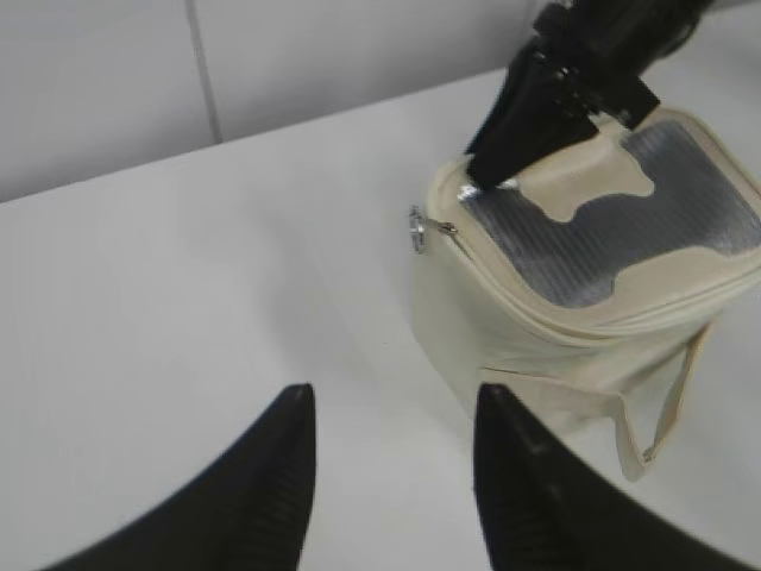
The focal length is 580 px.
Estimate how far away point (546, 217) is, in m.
0.328
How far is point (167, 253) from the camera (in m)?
0.492
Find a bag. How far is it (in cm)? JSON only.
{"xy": [572, 284], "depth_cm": 29.8}
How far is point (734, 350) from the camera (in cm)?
44.5
